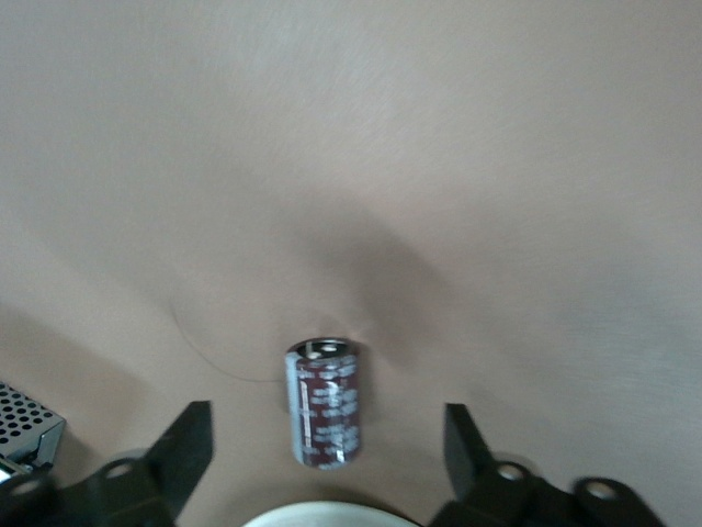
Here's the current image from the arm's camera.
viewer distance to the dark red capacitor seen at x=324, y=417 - 16.9 centimetres
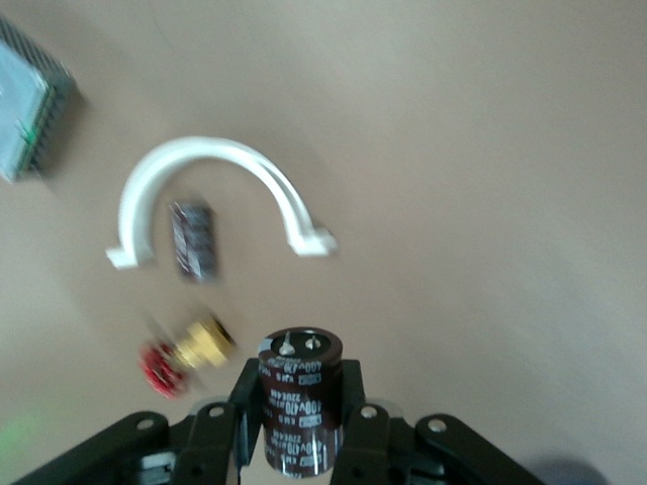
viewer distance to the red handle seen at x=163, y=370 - 35.2 centimetres
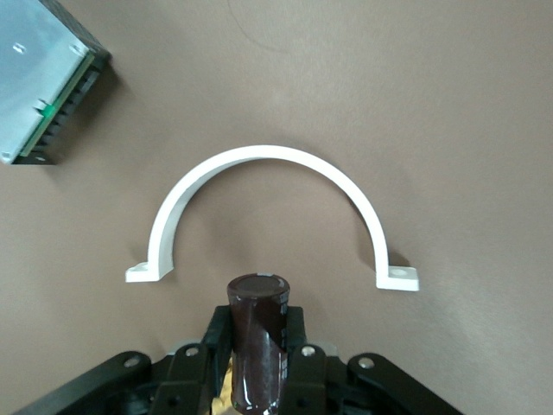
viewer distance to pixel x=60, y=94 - 21.5 centimetres
